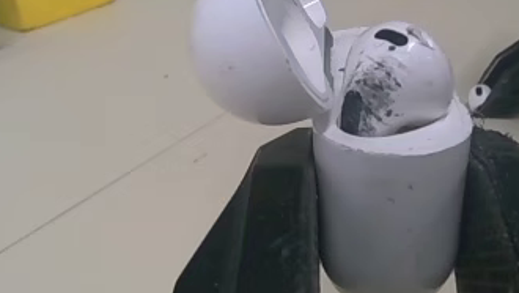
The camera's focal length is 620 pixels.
**Question:** Width of the earbud seen at (397, 79) please. [centimeters]
**Answer:** 1.3 cm

**Question:** How far does the camera sit from the earbud seen at (397, 79)? [centimeters]
**Answer:** 7.4 cm

